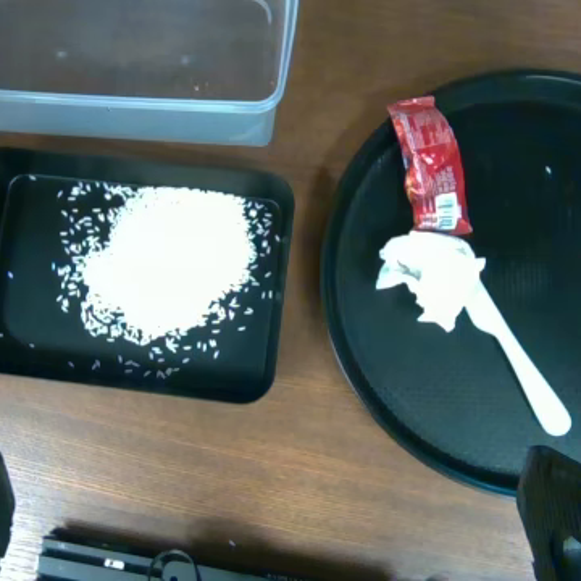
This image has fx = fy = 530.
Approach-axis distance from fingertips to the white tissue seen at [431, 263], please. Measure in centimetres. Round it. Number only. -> 32
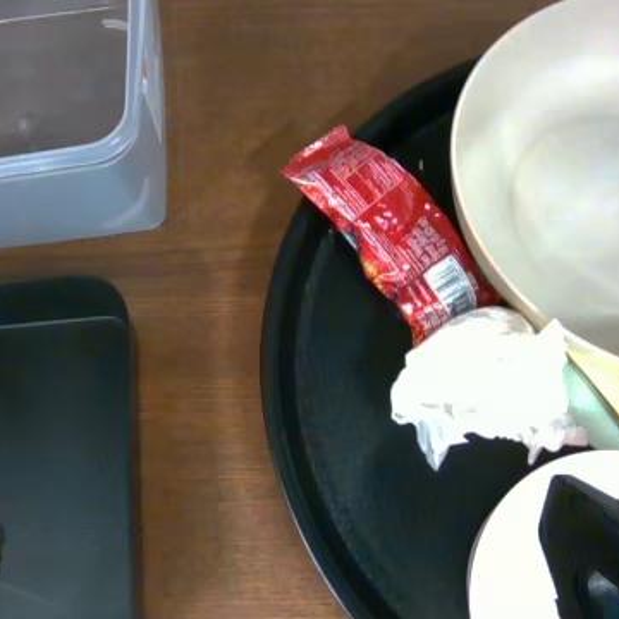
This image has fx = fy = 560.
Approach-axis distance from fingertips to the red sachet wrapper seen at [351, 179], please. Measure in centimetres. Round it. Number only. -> 21
